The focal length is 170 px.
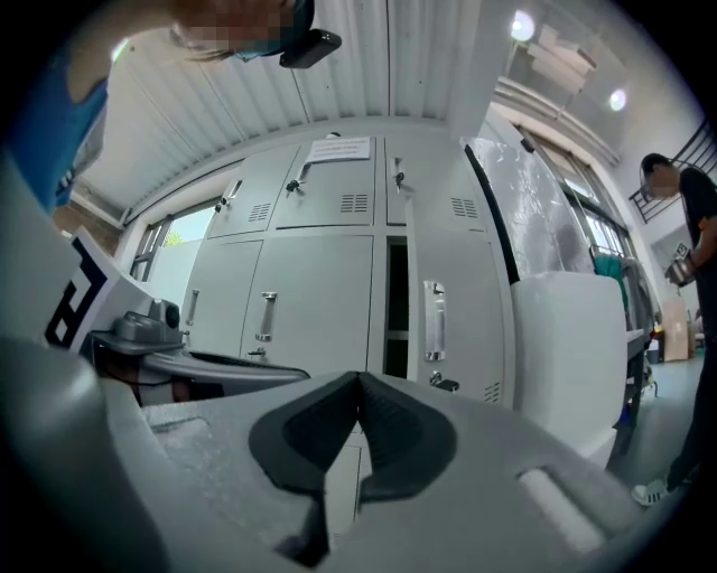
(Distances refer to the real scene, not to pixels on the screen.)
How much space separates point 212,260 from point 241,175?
401 mm

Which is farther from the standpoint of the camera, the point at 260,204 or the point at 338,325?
the point at 260,204

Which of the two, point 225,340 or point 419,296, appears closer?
point 419,296

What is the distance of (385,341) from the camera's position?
0.318 metres

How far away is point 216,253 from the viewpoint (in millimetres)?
432

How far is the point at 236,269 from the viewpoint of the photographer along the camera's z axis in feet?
1.321

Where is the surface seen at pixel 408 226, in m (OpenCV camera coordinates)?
(0.077, -0.095, 0.255)

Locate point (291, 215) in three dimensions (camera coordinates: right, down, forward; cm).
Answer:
(-18.9, -19.8, 43.2)

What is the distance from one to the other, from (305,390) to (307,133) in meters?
1.850

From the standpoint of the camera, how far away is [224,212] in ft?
1.593

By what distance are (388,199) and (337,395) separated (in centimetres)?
44.4

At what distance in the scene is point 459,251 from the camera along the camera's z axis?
282 millimetres

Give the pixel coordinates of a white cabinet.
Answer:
(567,347)

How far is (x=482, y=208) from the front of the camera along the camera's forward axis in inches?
15.08

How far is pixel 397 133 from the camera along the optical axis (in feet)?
1.701

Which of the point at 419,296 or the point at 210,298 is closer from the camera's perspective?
the point at 419,296

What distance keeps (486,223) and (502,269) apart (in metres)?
0.131

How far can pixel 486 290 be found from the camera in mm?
293
